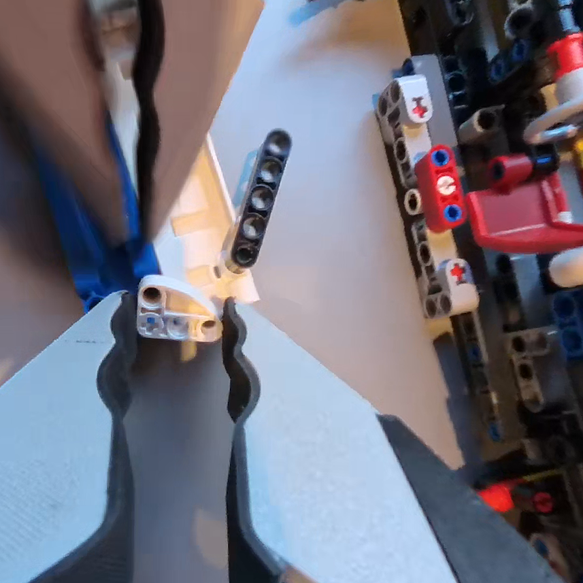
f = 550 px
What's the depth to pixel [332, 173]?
18.5 centimetres
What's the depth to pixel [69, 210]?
15.0 centimetres
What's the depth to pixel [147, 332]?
14.1 centimetres
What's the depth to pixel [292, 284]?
17.4 centimetres
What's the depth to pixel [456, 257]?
17.6 centimetres
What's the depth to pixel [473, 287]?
17.1 centimetres
